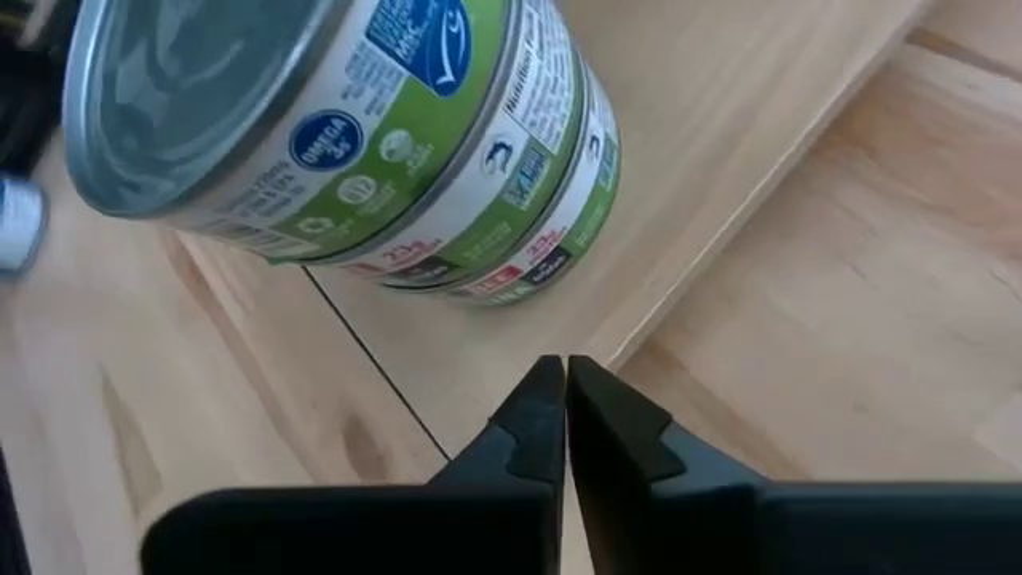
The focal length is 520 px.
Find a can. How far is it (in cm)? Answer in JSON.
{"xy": [23, 200], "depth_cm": 41.3}
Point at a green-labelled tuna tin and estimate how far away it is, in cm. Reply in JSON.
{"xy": [272, 117], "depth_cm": 8.8}
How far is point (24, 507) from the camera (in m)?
0.348
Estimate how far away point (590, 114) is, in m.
0.151
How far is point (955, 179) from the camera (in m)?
0.147
